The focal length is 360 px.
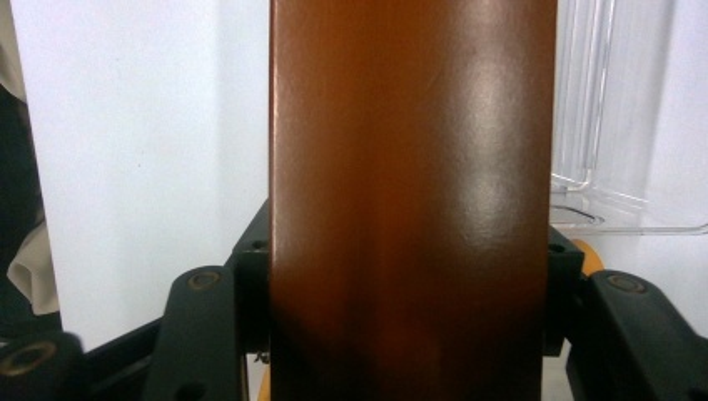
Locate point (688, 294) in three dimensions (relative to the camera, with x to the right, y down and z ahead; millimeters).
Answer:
(205, 58, 220)

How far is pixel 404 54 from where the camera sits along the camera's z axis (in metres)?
0.07

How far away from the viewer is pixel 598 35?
19.0 centimetres

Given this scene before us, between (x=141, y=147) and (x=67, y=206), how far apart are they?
0.195 feet

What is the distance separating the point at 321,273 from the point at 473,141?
3.8 cm

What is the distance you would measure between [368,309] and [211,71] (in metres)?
0.18

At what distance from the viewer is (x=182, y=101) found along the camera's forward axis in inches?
7.92

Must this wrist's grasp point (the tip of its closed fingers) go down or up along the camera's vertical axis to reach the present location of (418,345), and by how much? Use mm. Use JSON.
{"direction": "down", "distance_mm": 22}

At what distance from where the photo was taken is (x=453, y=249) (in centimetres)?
6.9

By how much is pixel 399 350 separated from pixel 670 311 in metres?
0.05

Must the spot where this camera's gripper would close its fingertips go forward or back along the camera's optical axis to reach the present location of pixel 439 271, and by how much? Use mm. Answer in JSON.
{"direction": "back", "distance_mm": 43}

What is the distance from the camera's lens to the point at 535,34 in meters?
0.06

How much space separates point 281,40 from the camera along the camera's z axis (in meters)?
0.07

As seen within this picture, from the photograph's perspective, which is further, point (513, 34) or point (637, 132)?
point (637, 132)

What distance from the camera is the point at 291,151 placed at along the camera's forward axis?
0.07 meters

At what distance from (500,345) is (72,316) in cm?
26.5

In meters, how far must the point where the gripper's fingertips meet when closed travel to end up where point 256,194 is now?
0.12

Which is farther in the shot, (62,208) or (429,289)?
(62,208)

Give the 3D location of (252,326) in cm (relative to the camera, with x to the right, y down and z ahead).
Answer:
(-2.2, 2.8, 7.9)

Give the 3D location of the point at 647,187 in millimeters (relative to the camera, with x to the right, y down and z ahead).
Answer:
(169, -7, 207)

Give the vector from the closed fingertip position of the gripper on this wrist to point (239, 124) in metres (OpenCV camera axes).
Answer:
(-0.073, -0.049, 0.091)

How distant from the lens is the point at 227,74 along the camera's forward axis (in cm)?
19.8

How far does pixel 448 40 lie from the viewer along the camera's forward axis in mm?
64

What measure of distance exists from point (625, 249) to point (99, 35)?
0.32 m
